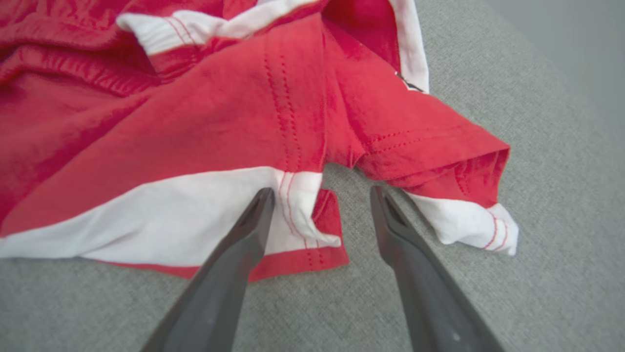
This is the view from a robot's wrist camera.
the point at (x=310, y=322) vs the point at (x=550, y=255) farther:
The point at (x=550, y=255)
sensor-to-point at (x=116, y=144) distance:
81 millimetres
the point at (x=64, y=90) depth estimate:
100 millimetres
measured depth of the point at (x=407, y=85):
114 millimetres
